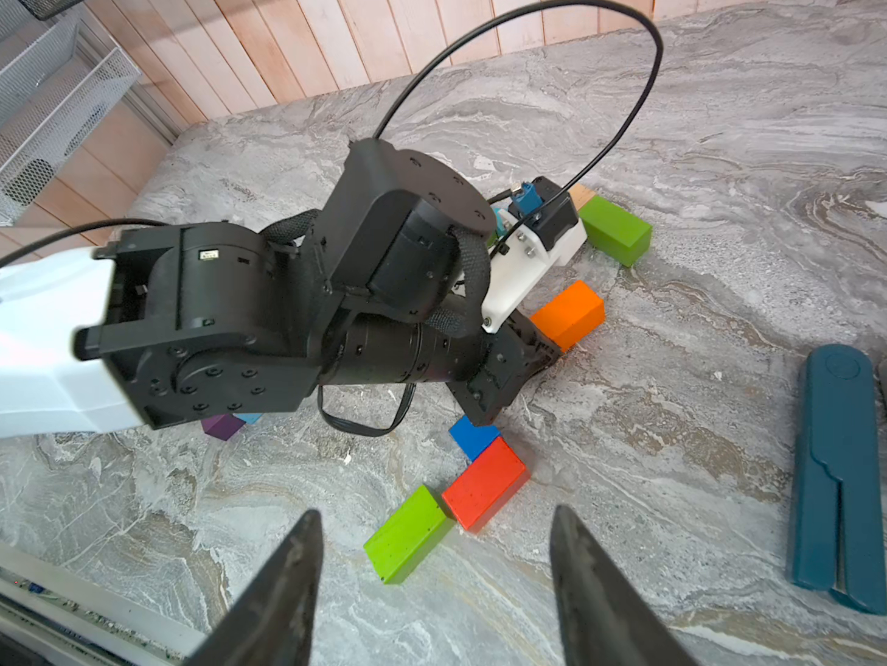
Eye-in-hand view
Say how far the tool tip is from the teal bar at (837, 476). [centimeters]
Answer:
Estimated at 27.5 cm.
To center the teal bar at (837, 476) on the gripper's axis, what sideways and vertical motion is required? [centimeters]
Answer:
It's 23.0 cm to the right and 10.4 cm down in the gripper's frame.
